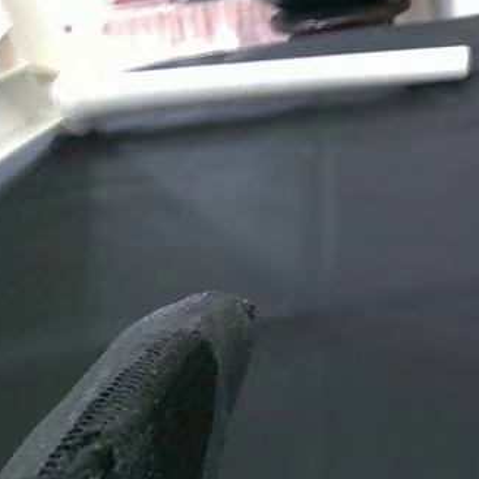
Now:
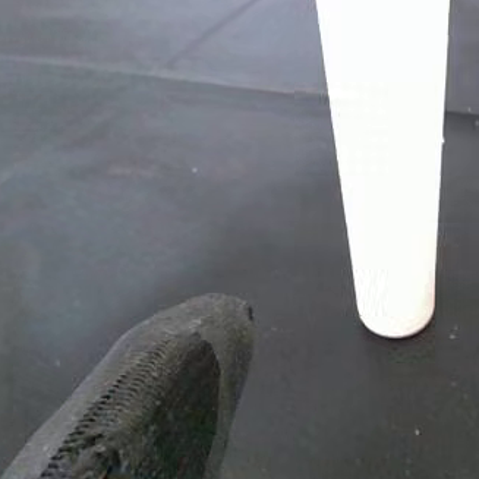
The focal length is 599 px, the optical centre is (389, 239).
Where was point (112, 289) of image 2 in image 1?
out of view
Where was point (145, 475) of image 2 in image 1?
on the gripper
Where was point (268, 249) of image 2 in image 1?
out of view
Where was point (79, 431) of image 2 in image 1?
on the gripper
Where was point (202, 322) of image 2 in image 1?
on the gripper
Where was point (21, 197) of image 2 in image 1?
out of view
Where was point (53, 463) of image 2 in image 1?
on the gripper
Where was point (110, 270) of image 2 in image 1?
out of view
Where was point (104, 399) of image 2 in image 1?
on the gripper
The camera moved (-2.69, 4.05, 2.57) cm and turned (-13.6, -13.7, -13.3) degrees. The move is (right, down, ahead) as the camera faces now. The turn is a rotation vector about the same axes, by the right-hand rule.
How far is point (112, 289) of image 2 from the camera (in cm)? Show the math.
In image 1: out of view, so can't triangulate
Estimated depth ≈ 26.2 cm
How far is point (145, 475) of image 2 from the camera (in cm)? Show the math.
In image 1: it moves with the camera, so can't triangulate
Estimated depth ≈ 6.6 cm
